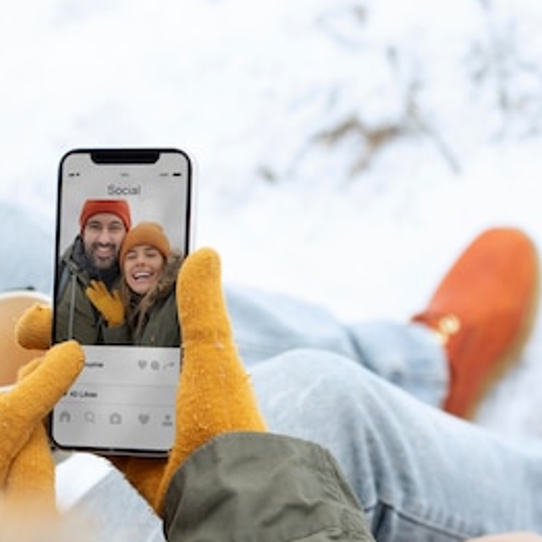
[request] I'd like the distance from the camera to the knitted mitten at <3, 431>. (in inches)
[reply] 35.5 in
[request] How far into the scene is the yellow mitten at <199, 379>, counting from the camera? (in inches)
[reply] 36.3 in
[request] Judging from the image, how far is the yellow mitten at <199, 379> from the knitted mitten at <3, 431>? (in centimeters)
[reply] 11.1 cm
